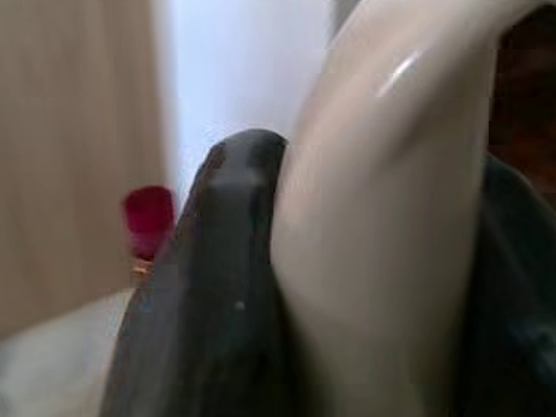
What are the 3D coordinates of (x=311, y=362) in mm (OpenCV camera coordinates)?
(3, 16, 64)

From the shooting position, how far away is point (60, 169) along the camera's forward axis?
0.938 meters

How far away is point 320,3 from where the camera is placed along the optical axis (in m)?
0.578

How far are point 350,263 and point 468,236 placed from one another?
1.2cm

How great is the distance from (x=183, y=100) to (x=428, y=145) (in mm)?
868

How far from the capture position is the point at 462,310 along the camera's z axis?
0.210 feet

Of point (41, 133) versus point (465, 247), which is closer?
point (465, 247)

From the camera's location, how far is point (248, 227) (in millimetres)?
64

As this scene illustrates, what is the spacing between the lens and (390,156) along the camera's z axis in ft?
0.175

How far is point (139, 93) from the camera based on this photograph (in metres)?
0.952

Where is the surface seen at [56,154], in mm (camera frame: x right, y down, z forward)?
(-341, -84, 922)

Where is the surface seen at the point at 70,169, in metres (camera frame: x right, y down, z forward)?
(-0.326, -0.062, 0.949)

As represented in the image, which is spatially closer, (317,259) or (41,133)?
(317,259)

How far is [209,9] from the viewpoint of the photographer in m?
0.753

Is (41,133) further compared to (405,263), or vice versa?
(41,133)

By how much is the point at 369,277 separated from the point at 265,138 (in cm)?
3.0

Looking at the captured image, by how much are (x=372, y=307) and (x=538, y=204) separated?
0.082 feet

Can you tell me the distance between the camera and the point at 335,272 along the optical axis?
0.058 m

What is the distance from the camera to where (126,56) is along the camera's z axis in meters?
0.908
